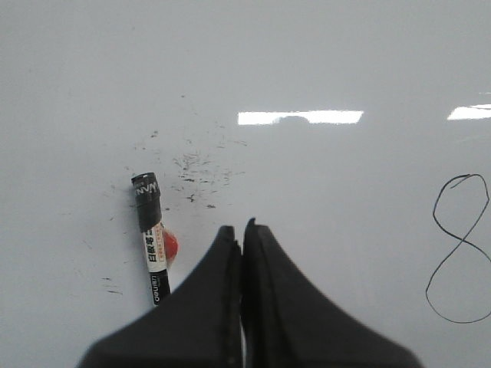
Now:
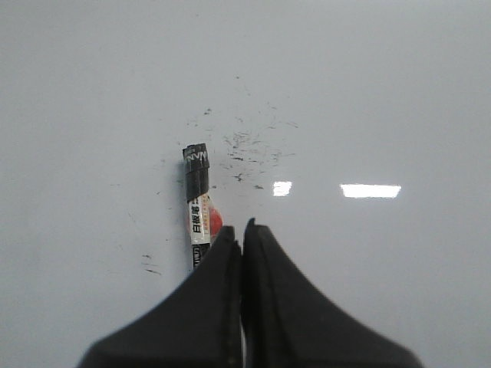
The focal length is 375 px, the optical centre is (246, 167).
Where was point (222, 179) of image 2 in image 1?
[174, 201]
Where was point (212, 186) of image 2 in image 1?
[165, 209]
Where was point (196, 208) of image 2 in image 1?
[150, 239]
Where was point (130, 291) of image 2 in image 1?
[94, 311]
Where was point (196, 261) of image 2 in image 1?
[154, 288]
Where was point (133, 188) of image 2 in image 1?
[86, 216]
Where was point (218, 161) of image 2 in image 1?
[169, 184]
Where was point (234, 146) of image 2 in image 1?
[184, 167]
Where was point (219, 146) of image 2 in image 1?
[169, 168]
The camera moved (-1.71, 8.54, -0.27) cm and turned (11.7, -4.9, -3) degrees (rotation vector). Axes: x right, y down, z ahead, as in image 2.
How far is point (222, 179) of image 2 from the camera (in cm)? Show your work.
Match in image 1: (174, 201)
Lens distortion: small
Corrected for the turn = (174, 201) rotated by (-11.7, 4.9, 3) degrees = (201, 277)
Disparity in y = 277 - 179 = 98 px
Pixels from centre = 277 - 167 = 110 px
Depth = (focal length * move down - pixels from centre * move ahead) / disparity = (375 * 8.54 - 110 * (-0.27)) / 98 = (3202.5 - (-29.7)) / 98 = 3232.2 / 98 = 33.0 cm
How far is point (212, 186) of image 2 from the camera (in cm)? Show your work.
Match in image 1: (165, 209)
Lens distortion: small
Corrected for the turn = (165, 209) rotated by (-11.7, 4.9, 3) degrees = (191, 285)
Disparity in y = 285 - 186 = 99 px
Pixels from centre = 285 - 167 = 118 px
Depth = (focal length * move down - pixels from centre * move ahead) / disparity = (375 * 8.54 - 118 * (-0.27)) / 99 = (3202.5 - (-31.86)) / 99 = 3234.36 / 99 = 32.7 cm
